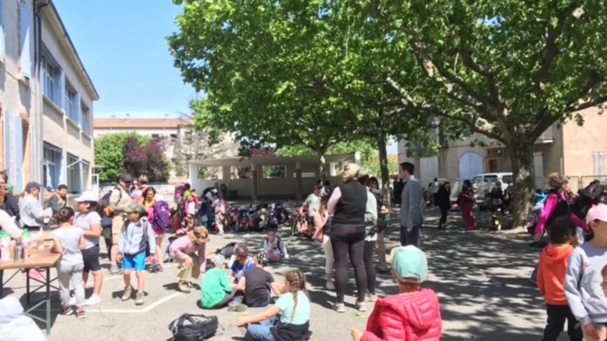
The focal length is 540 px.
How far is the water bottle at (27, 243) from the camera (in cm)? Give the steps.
Opposite edges: (27, 229), (24, 258)
Actual span ≈ 32.7 cm
Span in the image = √((27 − 24)² + (258 − 229)²) = 29 px
Distance = focal length × actual span / span in the image = 540 × 32.7 / 29 = 608.9 cm
